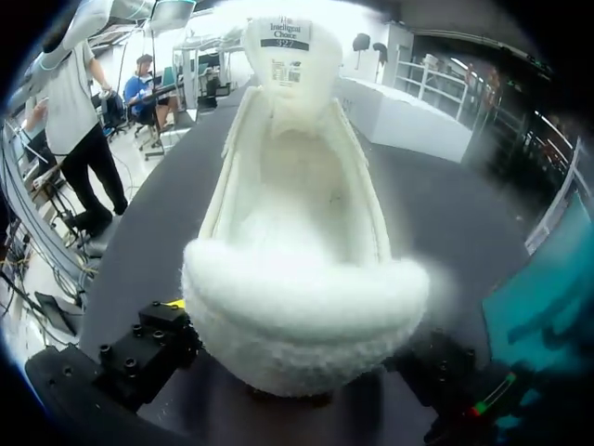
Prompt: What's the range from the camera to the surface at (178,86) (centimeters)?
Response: The camera is 143.6 cm from the surface at (178,86).

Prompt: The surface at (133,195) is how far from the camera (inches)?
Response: Roughly 52.2 in.

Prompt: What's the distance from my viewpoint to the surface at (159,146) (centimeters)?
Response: I'd estimate 198.2 cm.

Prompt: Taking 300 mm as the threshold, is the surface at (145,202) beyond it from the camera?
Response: no

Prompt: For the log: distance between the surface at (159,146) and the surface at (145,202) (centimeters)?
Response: Roughly 255.3 cm in a straight line.

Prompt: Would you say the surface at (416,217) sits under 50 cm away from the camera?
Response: yes

